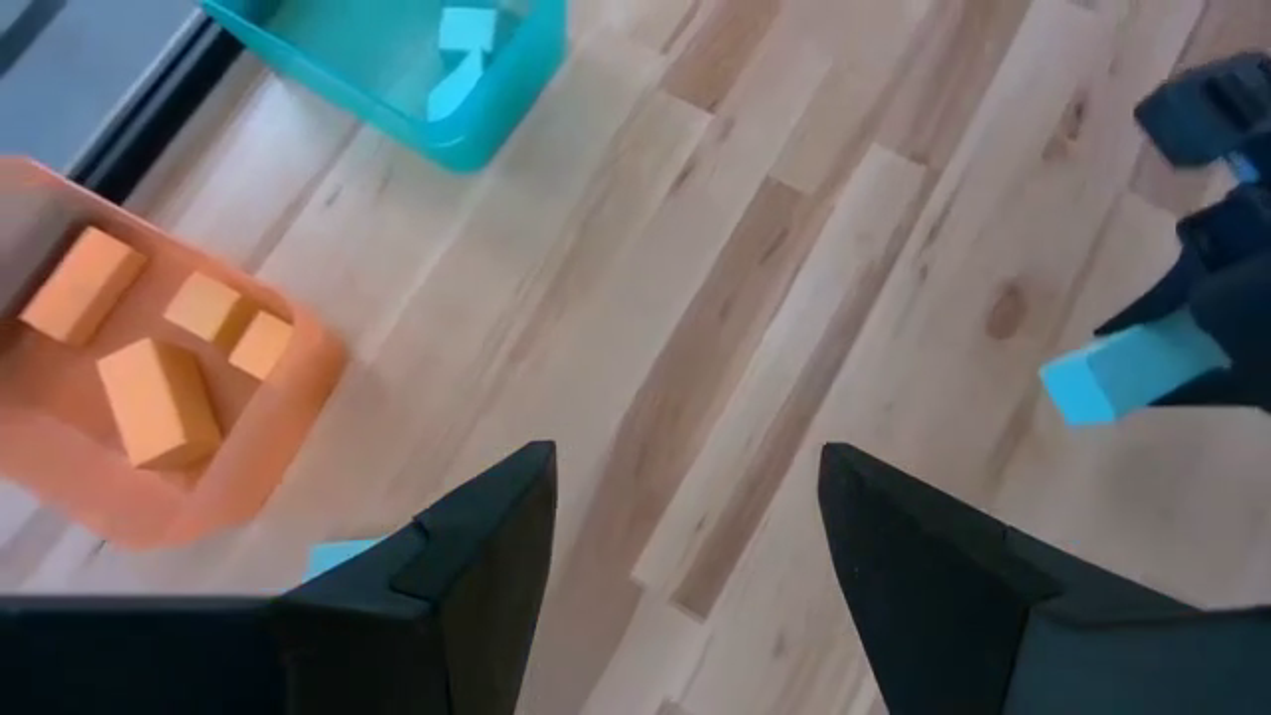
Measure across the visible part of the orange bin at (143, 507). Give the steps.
True size: about 14.1 cm
Opposite edges: (47, 501), (182, 244)
Apparent size = sqrt((182 - 47)^2 + (501 - 244)^2) = 290 px
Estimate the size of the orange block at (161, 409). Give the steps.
True size: about 6.6 cm
Opposite edges: (139, 340), (180, 465)
Apparent size = sqrt((180 - 139)^2 + (465 - 340)^2) = 132 px
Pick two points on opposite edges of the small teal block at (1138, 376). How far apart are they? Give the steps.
True size: about 3.1 cm
Opposite edges: (1118, 334), (1150, 402)
Apparent size = sqrt((1150 - 1118)^2 + (402 - 334)^2) = 75 px
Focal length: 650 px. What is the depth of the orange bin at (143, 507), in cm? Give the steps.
Distance from the camera = focal length * true size / apparent size = 650 * 14.1 / 290 = 31.6 cm
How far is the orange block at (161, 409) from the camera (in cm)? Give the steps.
Distance from the camera = focal length * true size / apparent size = 650 * 6.6 / 132 = 32.5 cm
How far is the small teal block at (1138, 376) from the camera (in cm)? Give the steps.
Distance from the camera = focal length * true size / apparent size = 650 * 3.1 / 75 = 26.9 cm
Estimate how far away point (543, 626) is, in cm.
31.8
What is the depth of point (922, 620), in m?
0.075
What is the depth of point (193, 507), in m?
0.275
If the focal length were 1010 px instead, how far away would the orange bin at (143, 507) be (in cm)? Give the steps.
Distance from the camera = focal length * true size / apparent size = 1010 * 14.1 / 290 = 49.1 cm
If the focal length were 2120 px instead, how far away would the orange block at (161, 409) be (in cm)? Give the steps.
Distance from the camera = focal length * true size / apparent size = 2120 * 6.6 / 132 = 106.0 cm
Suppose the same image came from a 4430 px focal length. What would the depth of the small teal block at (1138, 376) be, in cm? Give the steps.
Distance from the camera = focal length * true size / apparent size = 4430 * 3.1 / 75 = 183.1 cm
